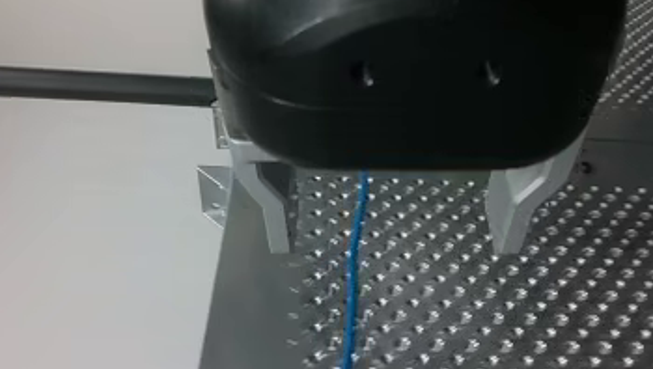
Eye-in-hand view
| camera range to point (618, 306) | 35.0 cm |
| closer one (point (420, 256), point (118, 34)) | point (420, 256) |
| Euclidean point (500, 287)–point (118, 34) | 47.3 cm |
| larger camera distance point (41, 103) or point (96, 304) | point (41, 103) |
| point (96, 304) to point (58, 64) straight line | 35.6 cm |
| farther of point (58, 64) and point (500, 287) | point (58, 64) |
